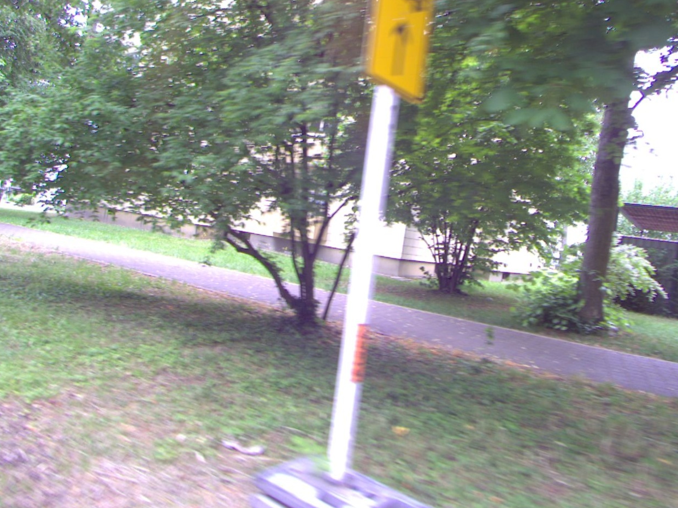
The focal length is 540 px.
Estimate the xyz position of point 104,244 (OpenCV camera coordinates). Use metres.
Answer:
(-6.91, -0.27, 16.07)

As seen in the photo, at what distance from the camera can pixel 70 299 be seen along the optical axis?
23.8ft

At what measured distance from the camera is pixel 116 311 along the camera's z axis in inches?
272

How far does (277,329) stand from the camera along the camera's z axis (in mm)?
6952

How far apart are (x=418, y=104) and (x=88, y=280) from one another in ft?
25.1

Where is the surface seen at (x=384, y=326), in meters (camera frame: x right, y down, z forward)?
(0.68, 1.05, 8.03)

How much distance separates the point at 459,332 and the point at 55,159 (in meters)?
5.96

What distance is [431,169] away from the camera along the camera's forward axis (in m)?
5.86

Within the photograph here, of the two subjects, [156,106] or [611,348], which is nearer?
[156,106]

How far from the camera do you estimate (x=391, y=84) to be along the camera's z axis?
229cm

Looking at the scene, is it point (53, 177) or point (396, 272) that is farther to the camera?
point (396, 272)

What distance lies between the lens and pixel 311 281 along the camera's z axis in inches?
282

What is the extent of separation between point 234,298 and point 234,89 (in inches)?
233

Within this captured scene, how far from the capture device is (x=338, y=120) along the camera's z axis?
340cm

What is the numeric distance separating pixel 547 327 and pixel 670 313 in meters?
6.53

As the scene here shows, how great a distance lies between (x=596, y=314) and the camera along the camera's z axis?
983 cm

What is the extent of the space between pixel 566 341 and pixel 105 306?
22.9 feet

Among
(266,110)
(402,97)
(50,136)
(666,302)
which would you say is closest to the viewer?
(402,97)

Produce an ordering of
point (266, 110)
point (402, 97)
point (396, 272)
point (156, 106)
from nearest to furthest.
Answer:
point (402, 97) → point (266, 110) → point (156, 106) → point (396, 272)

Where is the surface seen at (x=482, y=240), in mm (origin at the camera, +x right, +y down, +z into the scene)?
(1164, -107, 4337)

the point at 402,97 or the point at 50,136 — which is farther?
the point at 50,136

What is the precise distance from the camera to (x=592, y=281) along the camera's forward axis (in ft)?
32.3

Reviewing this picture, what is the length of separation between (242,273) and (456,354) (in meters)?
7.45
